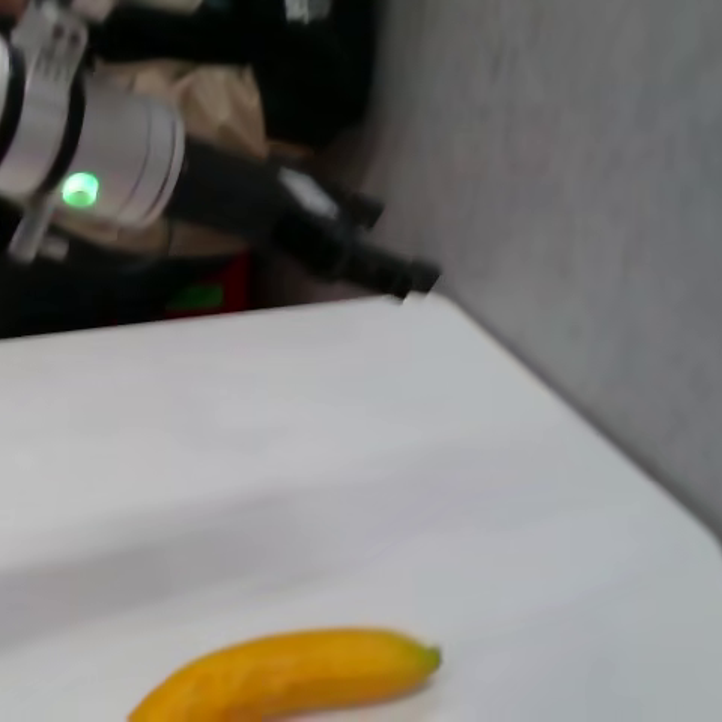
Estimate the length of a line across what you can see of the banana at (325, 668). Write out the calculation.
True size ~ 15.8 cm
Opposite edges: (141, 699), (440, 650)
Apparent size = sqrt((440 - 141)**2 + (699 - 650)**2) = 303 px
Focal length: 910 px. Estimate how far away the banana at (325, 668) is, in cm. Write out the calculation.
Distance = focal length * true size / apparent size = 910 * 15.8 / 303 = 47.5 cm
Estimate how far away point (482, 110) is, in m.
0.888
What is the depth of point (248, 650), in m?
0.469
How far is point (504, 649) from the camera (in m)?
0.550
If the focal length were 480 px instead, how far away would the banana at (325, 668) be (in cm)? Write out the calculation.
Distance = focal length * true size / apparent size = 480 * 15.8 / 303 = 25.0 cm
